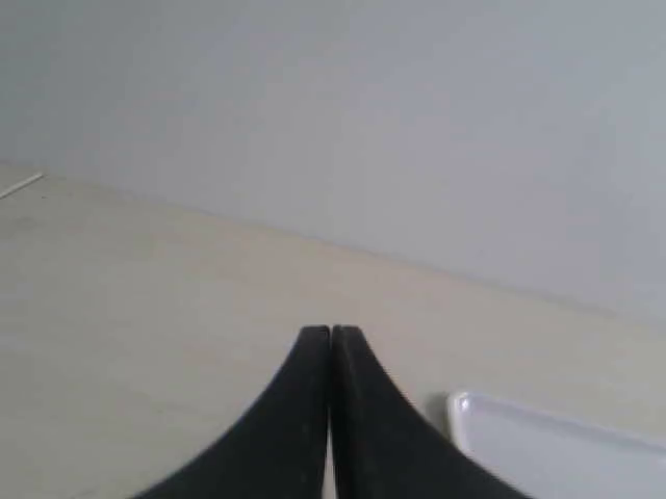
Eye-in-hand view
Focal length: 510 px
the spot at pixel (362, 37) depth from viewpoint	61.5 cm
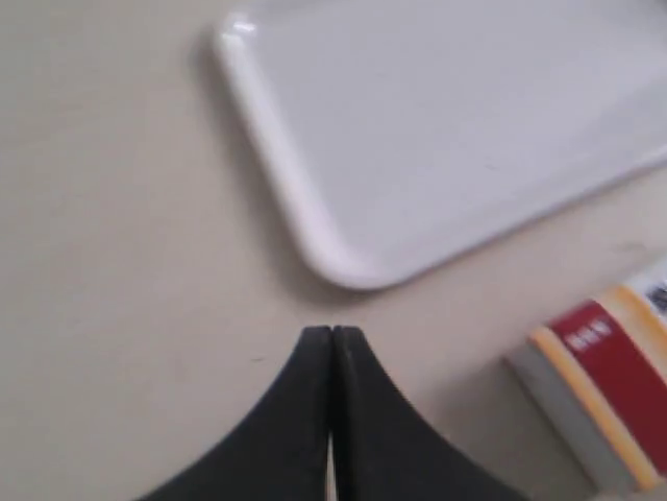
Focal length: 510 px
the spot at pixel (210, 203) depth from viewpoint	25.4 cm
